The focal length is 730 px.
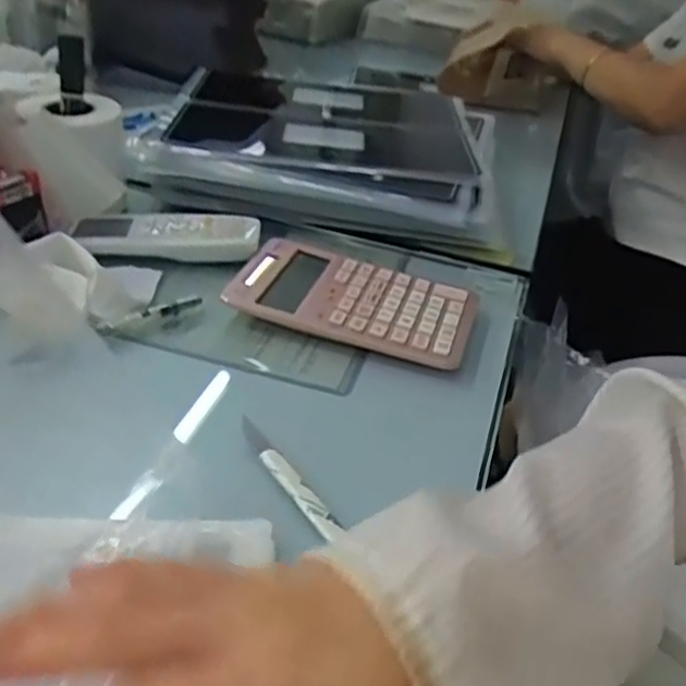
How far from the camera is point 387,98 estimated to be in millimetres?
824

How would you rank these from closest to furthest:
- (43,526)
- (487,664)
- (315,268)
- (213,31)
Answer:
(487,664)
(43,526)
(315,268)
(213,31)

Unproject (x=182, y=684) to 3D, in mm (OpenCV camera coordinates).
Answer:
(-49, 104, 222)

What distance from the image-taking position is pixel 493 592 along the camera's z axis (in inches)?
10.01

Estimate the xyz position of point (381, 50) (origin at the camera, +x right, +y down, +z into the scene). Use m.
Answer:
(0.077, -0.585, 1.454)

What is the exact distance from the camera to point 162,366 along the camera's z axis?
49.0 cm

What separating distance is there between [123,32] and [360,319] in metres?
0.903

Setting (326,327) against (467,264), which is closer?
(326,327)

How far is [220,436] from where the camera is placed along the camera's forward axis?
46.4cm

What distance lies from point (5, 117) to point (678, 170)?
2.677 feet

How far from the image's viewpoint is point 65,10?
0.817 metres

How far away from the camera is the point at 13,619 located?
23.7 centimetres

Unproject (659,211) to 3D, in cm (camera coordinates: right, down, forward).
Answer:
(45.8, -19.0, 105.2)

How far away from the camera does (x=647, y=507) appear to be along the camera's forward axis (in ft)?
0.982

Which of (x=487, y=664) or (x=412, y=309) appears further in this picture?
(x=412, y=309)

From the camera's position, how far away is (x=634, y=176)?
1016mm

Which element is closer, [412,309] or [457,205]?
[412,309]

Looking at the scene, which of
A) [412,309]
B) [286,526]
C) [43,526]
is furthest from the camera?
[412,309]

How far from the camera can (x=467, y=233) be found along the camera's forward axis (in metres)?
0.608

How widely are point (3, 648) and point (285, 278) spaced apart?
404 millimetres

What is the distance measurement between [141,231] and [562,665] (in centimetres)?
43.8

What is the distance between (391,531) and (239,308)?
28.1 cm

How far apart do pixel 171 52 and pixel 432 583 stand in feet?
3.670
